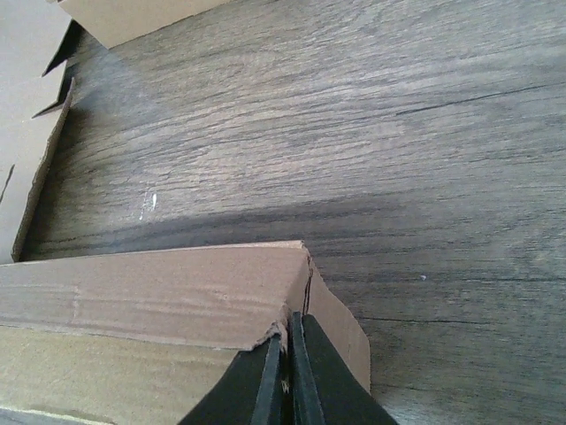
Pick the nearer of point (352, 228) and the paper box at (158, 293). paper box at (158, 293)
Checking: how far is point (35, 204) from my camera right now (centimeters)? 31.9
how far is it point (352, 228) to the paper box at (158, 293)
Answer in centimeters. 12.3
